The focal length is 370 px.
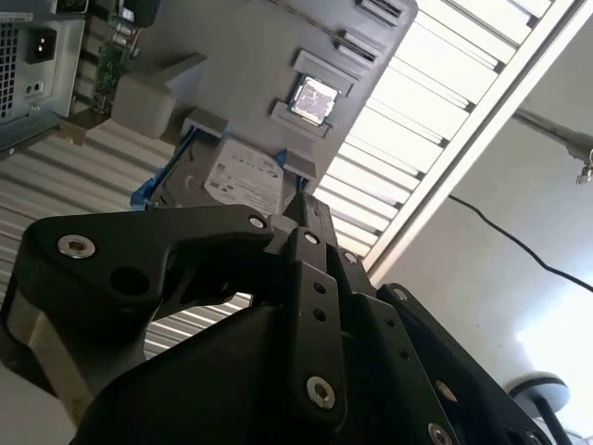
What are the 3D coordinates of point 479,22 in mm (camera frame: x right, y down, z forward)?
(156, -169, 307)

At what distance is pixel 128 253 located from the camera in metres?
0.075

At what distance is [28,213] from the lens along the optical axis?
40.7 centimetres

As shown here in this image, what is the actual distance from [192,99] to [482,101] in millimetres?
269

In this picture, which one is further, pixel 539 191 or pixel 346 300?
pixel 539 191

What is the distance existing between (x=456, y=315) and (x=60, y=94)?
166.4 cm

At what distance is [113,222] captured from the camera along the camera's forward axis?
0.081 meters

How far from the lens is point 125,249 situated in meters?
0.075

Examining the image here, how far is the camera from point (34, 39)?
0.897ft

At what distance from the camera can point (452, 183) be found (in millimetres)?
384

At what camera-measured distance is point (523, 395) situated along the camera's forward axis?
1.921m

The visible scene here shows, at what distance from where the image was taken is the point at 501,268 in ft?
4.821

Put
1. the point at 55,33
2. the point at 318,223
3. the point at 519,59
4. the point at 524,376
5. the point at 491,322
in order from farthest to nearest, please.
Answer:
the point at 524,376
the point at 491,322
the point at 519,59
the point at 55,33
the point at 318,223

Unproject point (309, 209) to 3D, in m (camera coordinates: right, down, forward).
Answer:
(0.006, -0.005, 0.145)

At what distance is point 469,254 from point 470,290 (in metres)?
0.195

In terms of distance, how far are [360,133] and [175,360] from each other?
1.067ft

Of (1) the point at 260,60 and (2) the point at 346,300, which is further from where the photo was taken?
(1) the point at 260,60

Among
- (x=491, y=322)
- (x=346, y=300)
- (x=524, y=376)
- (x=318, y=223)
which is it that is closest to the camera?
(x=346, y=300)

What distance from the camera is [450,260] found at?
4.761 ft

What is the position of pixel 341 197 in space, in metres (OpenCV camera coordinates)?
(0.049, -0.026, 0.395)

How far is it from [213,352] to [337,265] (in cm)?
5.7

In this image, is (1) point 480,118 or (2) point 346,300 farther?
(1) point 480,118
